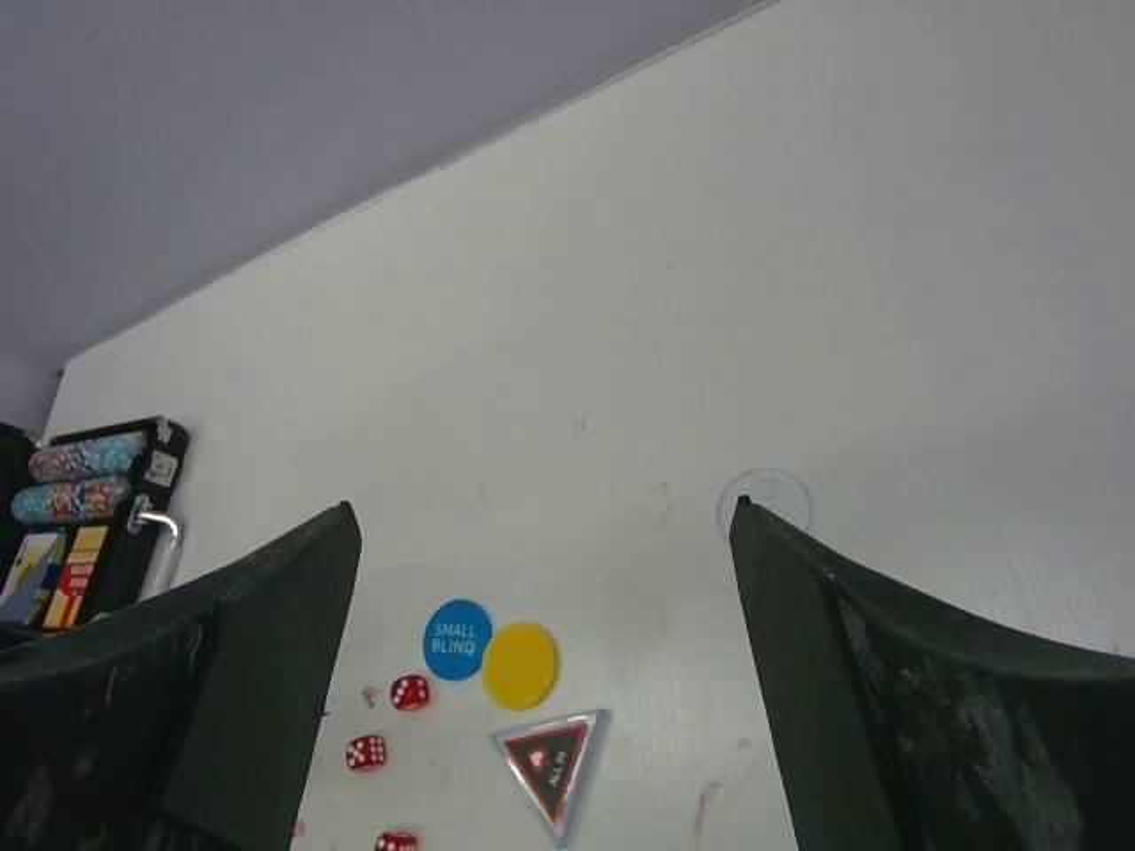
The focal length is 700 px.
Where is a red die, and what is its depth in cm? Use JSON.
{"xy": [408, 690], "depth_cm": 43.6}
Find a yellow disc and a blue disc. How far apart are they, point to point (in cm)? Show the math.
Yellow disc: pixel (518, 669), depth ≈ 41.1 cm
Blue disc: pixel (458, 630), depth ≈ 44.1 cm
Difference across the image ≈ 4.3 cm
Depth difference = 44.1 - 41.1 = 3.0 cm
Straight-line distance = sqrt(difference across the image^2 + depth difference^2) = sqrt(4.3^2 + 3.0^2) = 5.2 cm
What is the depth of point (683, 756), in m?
0.352
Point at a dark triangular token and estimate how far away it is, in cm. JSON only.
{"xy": [550, 754], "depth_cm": 37.6}
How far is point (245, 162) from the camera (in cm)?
65.4
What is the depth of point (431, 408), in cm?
53.8
